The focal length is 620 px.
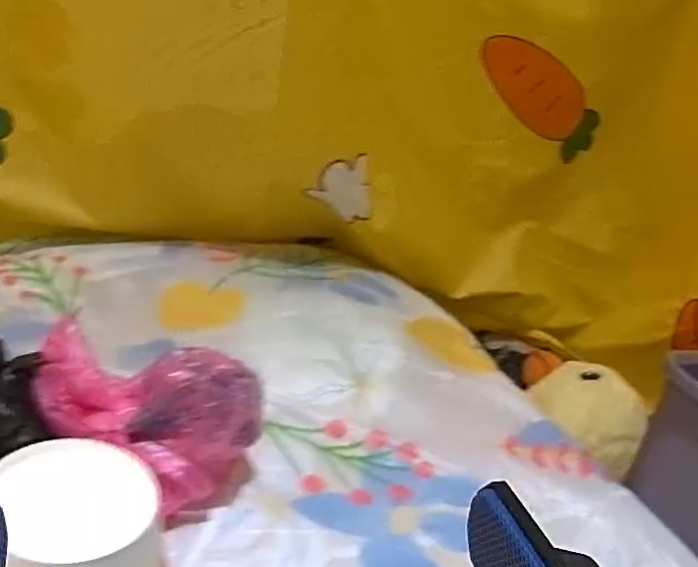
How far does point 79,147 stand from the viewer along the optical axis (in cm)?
42.9

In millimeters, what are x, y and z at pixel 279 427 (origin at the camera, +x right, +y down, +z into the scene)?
(-38, 80, 332)

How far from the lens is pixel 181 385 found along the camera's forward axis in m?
0.246

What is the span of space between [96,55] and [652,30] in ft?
1.833

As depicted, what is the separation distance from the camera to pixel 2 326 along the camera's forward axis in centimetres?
36.1

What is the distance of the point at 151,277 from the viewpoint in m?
0.440

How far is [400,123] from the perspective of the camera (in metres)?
0.519

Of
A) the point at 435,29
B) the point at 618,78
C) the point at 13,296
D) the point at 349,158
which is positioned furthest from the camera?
the point at 618,78

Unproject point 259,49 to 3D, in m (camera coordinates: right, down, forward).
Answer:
(-0.055, -0.159, 0.392)

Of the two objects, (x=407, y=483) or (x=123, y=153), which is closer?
(x=407, y=483)

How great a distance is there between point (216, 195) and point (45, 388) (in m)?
0.248

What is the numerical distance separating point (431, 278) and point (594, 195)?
0.751ft

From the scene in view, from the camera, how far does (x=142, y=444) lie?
0.784 feet

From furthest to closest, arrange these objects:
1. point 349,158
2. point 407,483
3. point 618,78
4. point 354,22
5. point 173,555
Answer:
point 618,78
point 349,158
point 354,22
point 407,483
point 173,555

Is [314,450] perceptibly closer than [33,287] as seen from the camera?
Yes

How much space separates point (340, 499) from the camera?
11.43 inches

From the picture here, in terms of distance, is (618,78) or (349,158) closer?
(349,158)

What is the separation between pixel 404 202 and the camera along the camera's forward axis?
1.760 feet

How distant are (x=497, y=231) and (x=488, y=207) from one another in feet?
0.103

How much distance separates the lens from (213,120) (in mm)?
417

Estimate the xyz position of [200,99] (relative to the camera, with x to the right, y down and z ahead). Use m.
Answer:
(-0.099, -0.130, 0.405)

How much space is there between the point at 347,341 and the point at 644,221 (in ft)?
1.417

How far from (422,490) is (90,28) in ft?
1.224
